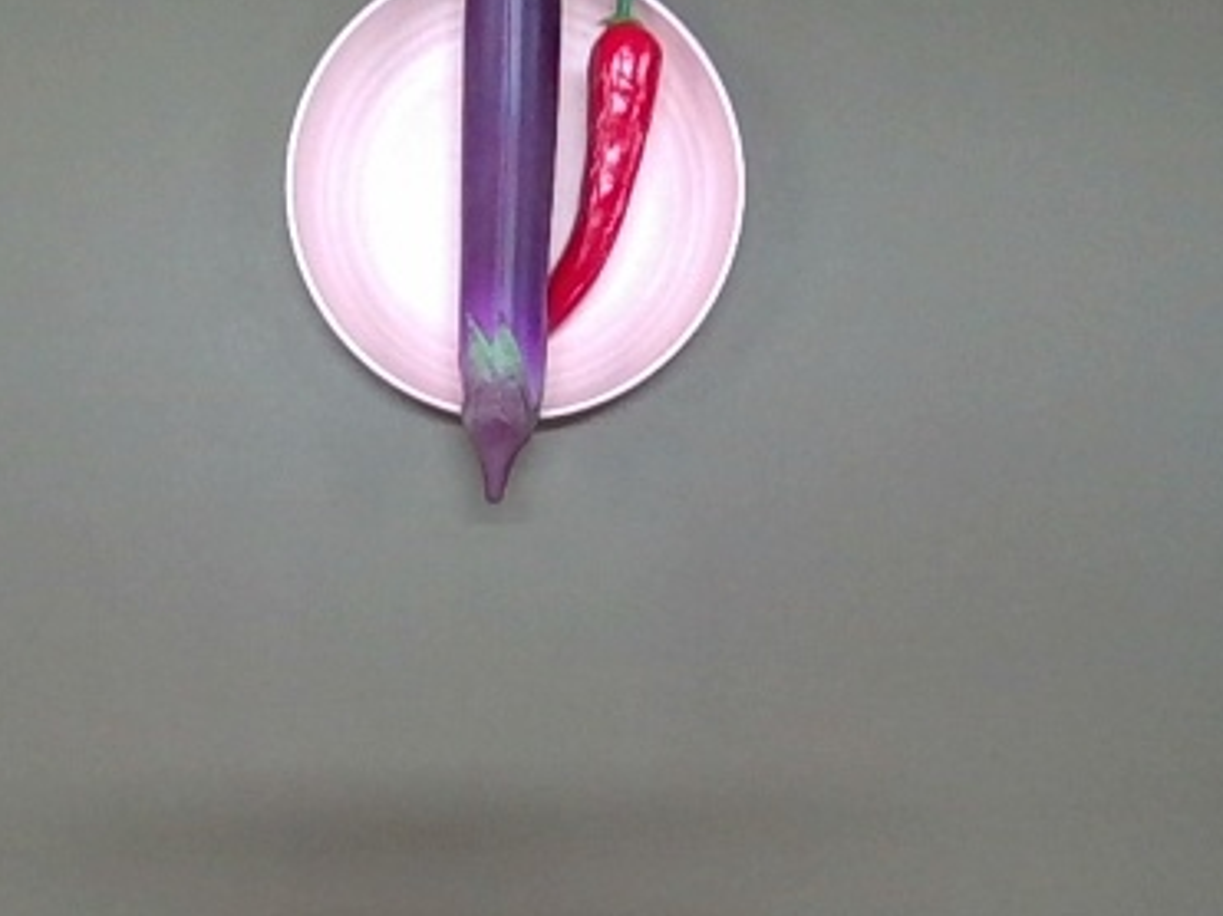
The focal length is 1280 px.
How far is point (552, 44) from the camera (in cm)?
51.1
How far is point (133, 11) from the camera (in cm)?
56.7
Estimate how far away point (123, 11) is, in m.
0.567
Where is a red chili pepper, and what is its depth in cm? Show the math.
Position in the image: (627, 51)
Endpoints: (583, 296), (634, 17)
Size in the image = √((634 − 583)² + (296 − 17)²) = 284 px
Physical size ≈ 11.7 cm
Distance = focal length × physical size / size in the image = 1280 × 11.7 / 284 = 52.7 cm
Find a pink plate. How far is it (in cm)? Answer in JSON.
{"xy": [377, 126], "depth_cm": 56.0}
